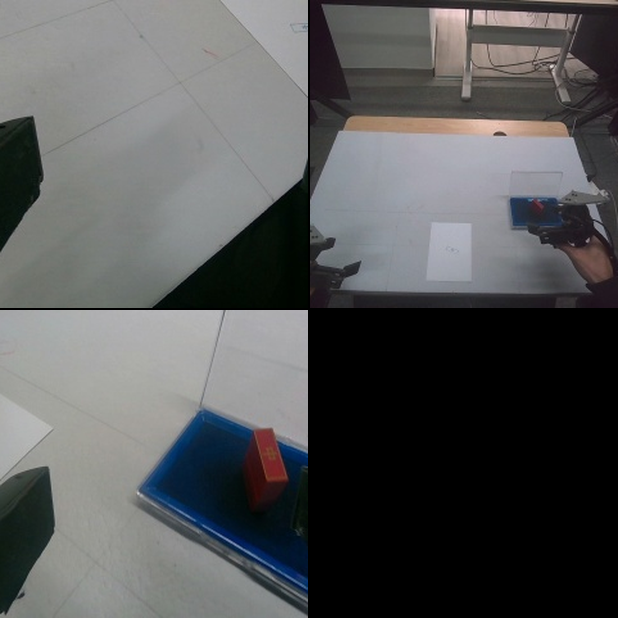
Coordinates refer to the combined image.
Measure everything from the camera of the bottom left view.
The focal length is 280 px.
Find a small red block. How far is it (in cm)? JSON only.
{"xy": [264, 468], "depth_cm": 14.1}
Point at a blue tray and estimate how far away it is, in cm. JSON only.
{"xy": [234, 502], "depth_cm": 17.5}
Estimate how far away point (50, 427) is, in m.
0.251
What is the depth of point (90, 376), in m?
0.279
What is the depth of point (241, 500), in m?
0.176
